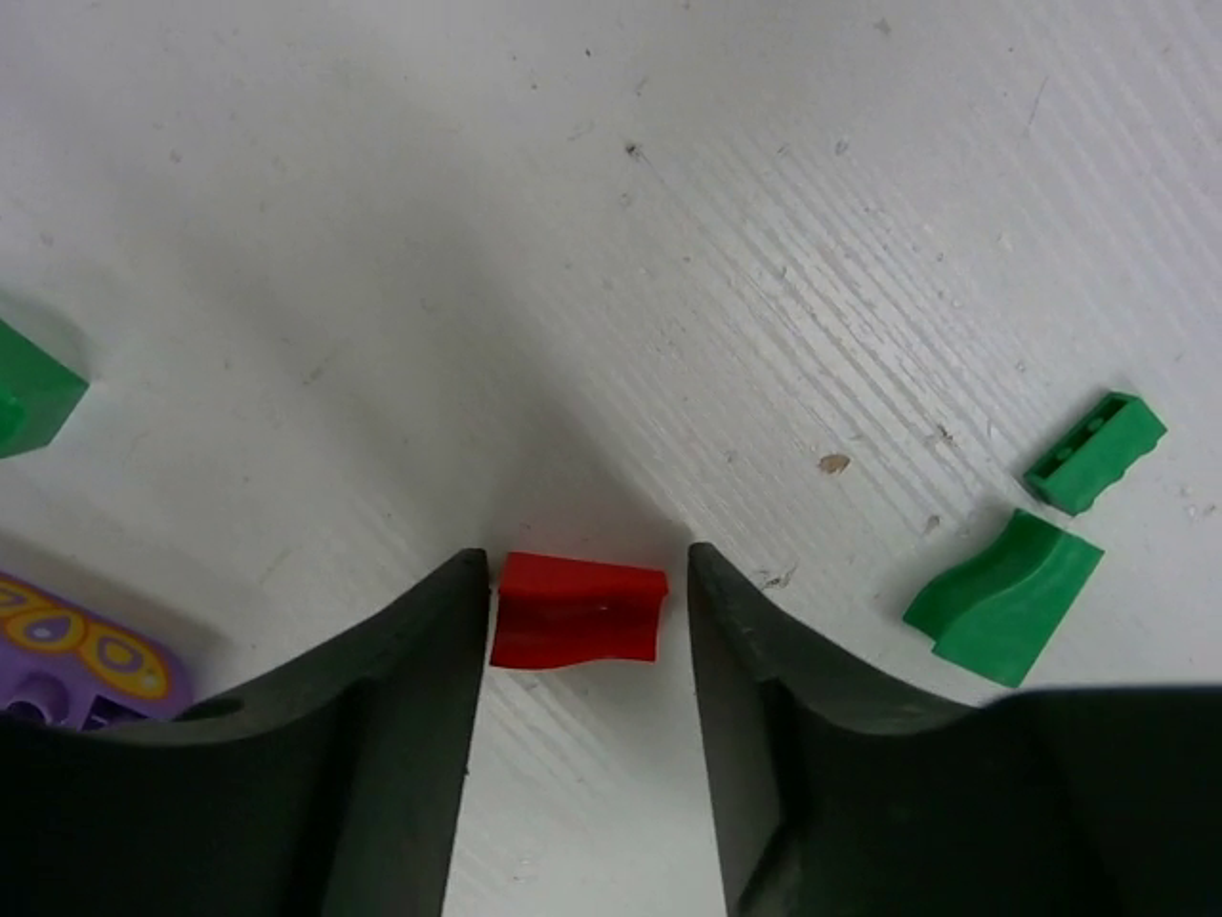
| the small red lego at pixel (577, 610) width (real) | 20 mm |
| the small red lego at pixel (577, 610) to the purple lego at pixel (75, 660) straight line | 94 mm |
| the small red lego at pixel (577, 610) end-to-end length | 32 mm |
